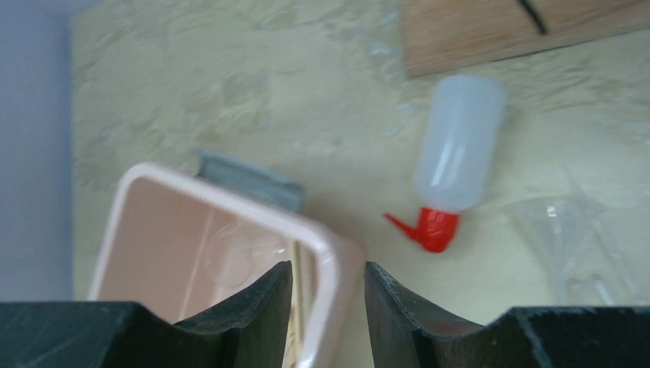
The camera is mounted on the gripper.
Seen from the camera, point (608, 61) lies at a depth of 27.7 cm.
When point (328, 139) and point (513, 36) are compared by distance to the camera, the closer is point (513, 36).
Of the pair point (287, 290) and point (478, 248), the one farther out is point (478, 248).
distance from the squeeze bottle located at (460, 138) to point (608, 61) is roughly 14.5 cm
Between point (218, 237) and the squeeze bottle located at (460, 138), the greater distance from the camera belongs to point (218, 237).
